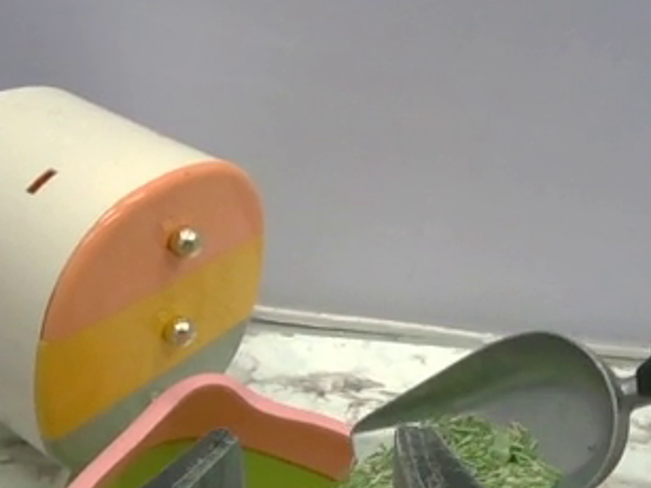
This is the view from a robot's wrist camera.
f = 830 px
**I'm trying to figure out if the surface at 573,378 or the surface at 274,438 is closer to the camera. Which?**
The surface at 573,378 is closer.

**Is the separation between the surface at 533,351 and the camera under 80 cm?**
Yes.

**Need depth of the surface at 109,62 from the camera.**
Roughly 74.1 cm.

